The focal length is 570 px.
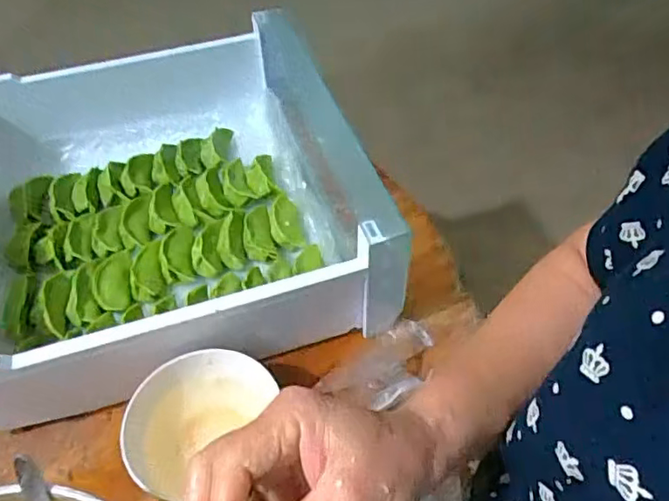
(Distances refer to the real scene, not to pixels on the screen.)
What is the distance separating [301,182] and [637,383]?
1.467 ft

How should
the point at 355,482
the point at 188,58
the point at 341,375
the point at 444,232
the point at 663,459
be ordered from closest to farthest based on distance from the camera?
the point at 663,459, the point at 355,482, the point at 341,375, the point at 188,58, the point at 444,232

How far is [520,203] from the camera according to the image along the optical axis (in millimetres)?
1461

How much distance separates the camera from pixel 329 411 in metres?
0.264

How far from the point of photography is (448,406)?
0.986 ft

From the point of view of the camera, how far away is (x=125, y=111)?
67.1 centimetres

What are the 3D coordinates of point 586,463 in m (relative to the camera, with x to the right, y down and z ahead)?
(0.100, 0.085, 0.227)

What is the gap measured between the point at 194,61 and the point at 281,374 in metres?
0.381

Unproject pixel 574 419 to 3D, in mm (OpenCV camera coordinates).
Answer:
(98, 69, 234)

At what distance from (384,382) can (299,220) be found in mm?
186

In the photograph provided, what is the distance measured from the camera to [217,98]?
68.5cm

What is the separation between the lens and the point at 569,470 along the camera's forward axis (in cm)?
23.8

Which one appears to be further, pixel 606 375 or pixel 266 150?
pixel 266 150

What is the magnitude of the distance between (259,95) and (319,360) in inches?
13.86

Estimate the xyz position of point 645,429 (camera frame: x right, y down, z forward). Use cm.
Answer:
(11.2, 6.4, 20.6)

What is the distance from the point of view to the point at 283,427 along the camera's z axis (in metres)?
0.256

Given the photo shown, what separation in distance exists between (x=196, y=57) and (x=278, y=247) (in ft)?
0.821

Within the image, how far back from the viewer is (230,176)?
0.631 meters

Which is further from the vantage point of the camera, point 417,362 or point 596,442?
point 417,362

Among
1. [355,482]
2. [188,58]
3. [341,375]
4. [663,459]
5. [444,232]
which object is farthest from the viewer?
[444,232]

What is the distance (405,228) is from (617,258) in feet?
0.487

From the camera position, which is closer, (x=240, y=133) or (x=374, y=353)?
(x=374, y=353)

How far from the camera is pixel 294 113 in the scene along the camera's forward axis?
64.6 centimetres
